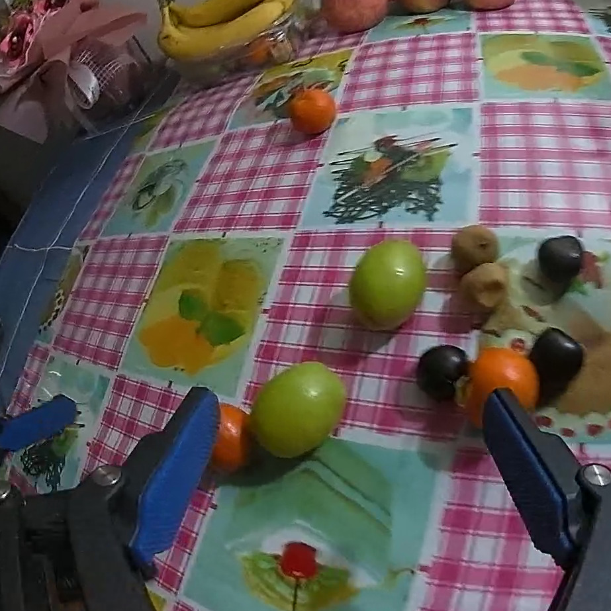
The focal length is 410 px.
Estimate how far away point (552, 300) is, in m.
0.196
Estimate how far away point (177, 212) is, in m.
0.338
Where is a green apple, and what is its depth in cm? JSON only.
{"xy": [296, 411], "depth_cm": 17.7}
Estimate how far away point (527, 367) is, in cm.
15.7
